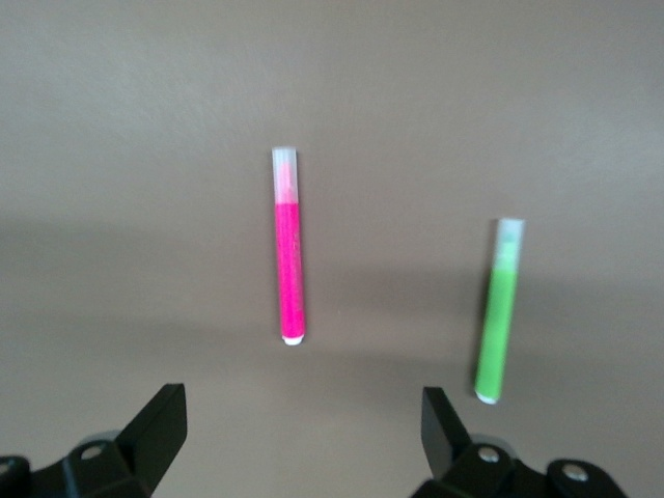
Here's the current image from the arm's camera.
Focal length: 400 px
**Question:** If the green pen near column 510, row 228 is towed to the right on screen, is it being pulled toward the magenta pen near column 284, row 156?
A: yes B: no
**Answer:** B: no

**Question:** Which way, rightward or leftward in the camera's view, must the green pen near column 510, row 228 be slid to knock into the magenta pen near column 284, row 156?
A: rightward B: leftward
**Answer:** B: leftward

